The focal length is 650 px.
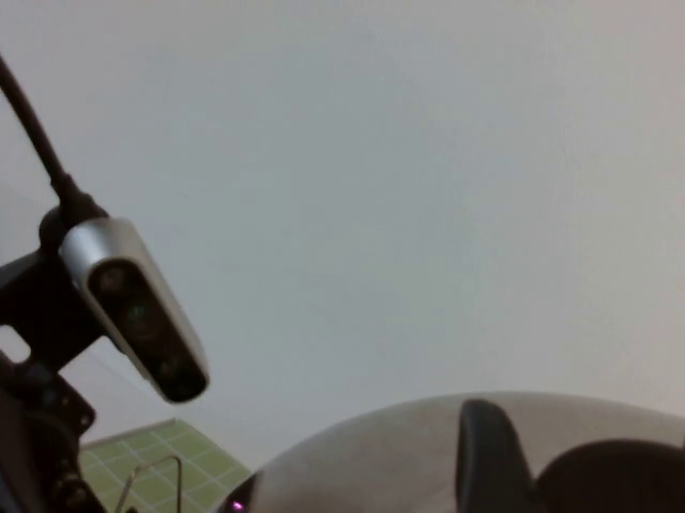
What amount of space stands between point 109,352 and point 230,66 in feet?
1.35

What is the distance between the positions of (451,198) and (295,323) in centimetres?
20.0

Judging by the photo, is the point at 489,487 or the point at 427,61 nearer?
the point at 489,487

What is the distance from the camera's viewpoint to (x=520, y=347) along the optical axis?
458 mm

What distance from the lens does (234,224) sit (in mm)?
619

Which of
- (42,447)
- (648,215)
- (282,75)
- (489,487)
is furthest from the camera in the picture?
(282,75)

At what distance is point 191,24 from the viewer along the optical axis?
59.5cm

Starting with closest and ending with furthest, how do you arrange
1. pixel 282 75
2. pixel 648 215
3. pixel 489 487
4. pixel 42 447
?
pixel 489 487 → pixel 42 447 → pixel 648 215 → pixel 282 75

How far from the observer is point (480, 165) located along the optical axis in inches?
17.75

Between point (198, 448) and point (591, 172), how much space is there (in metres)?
0.49

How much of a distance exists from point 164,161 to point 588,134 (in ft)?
1.39

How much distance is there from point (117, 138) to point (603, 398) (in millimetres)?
540

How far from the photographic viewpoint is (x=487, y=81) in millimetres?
434

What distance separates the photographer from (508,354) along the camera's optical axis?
0.47 metres

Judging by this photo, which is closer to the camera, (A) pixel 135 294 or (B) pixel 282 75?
(A) pixel 135 294

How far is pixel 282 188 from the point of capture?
57.3 cm

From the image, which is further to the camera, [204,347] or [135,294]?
[204,347]

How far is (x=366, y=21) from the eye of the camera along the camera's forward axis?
480 millimetres

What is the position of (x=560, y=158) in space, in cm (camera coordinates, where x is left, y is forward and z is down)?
(-14.0, 41.5, -7.1)

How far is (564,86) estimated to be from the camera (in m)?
0.40

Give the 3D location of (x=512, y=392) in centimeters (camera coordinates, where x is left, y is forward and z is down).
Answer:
(-12.3, 46.7, 8.8)

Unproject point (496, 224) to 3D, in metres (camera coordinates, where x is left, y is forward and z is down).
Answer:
(-0.108, 0.452, -0.032)
